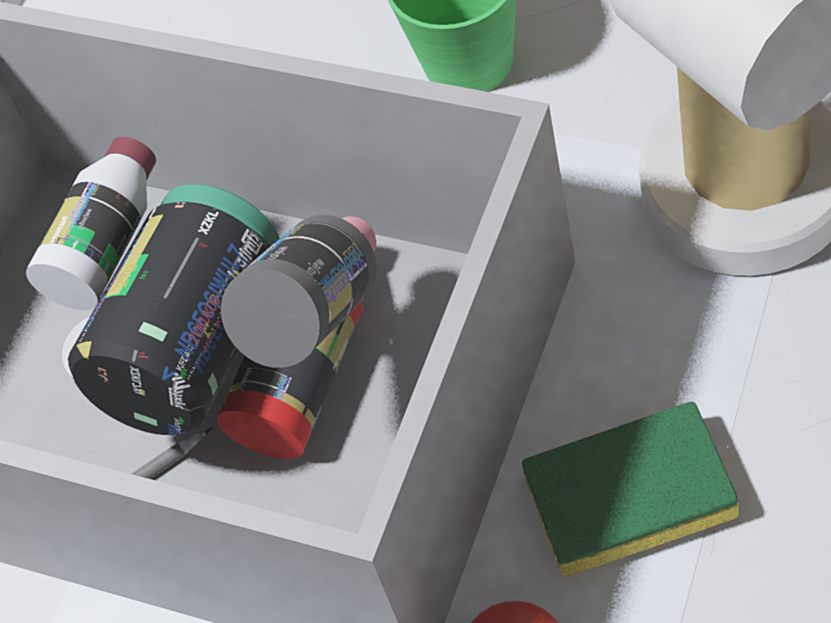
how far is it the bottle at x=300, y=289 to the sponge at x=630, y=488 23.4 centimeters
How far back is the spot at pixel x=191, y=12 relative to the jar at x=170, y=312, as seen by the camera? 30.3 centimeters
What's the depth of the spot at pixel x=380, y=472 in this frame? 122.9 centimeters
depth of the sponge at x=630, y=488 117.3 centimeters
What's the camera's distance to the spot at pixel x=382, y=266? 131.0 centimeters
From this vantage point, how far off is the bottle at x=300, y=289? 110.5 centimeters
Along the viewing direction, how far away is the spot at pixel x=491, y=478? 120.4 centimeters
